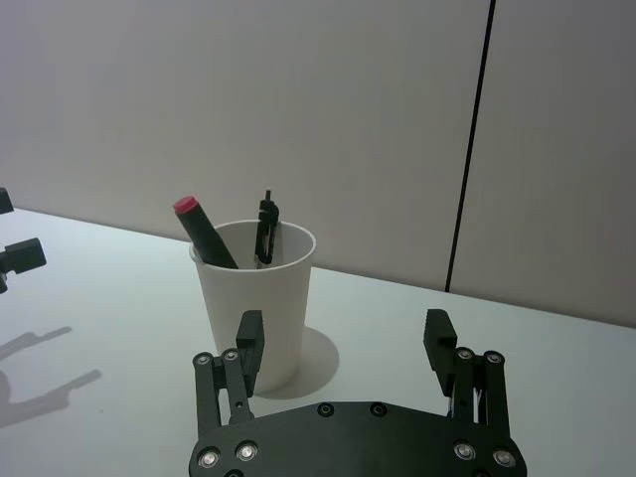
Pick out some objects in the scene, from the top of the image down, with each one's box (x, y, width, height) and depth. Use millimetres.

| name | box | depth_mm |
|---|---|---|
| black pen | [254, 190, 25, 78] | 302 |
| white cup | [190, 220, 126, 173] | 251 |

